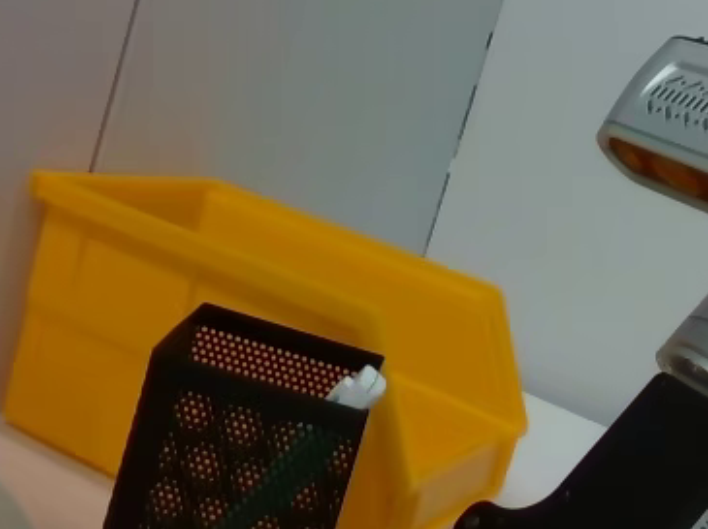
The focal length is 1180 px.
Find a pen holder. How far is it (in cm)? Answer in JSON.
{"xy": [239, 448], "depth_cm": 37.3}
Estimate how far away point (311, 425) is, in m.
0.370
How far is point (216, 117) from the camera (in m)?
0.646
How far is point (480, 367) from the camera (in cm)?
58.6
